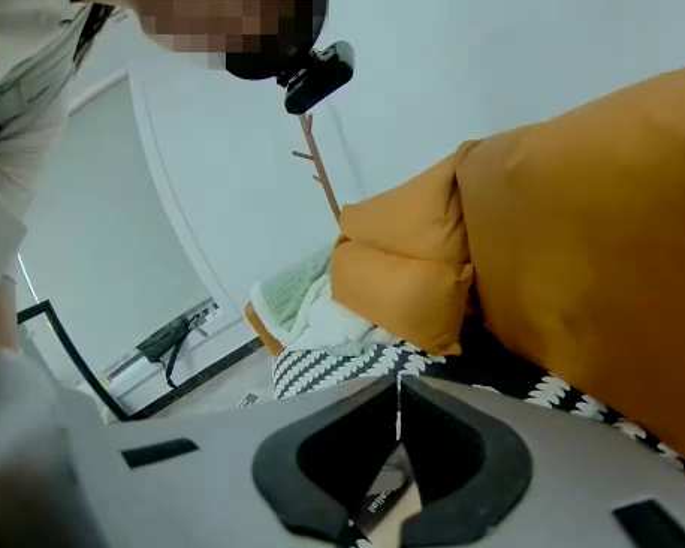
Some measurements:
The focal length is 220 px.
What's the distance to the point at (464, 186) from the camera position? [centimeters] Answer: 30.6 cm
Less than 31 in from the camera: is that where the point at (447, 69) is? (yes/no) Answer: Yes
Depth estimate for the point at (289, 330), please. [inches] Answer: 26.9 in
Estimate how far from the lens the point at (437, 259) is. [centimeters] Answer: 39.6 cm
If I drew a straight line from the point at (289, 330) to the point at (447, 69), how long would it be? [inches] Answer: 32.0 in
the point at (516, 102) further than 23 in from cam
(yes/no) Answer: No
